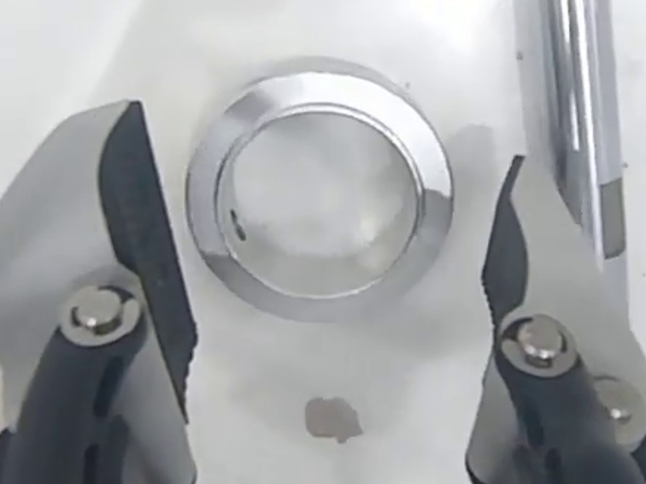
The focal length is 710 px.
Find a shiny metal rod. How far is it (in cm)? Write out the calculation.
Location: (565, 21)
Edge pixels: (525, 102), (615, 95)
Size in pixels = √((615 − 525)² + (102 − 95)²) = 90 px
Physical size ≈ 1.6 cm
Distance from the camera = focal length × physical size / size in pixels = 710 × 1.6 / 90 = 12.6 cm
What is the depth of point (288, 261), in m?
0.147
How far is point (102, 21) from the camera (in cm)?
13.5
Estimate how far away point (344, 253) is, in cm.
14.8
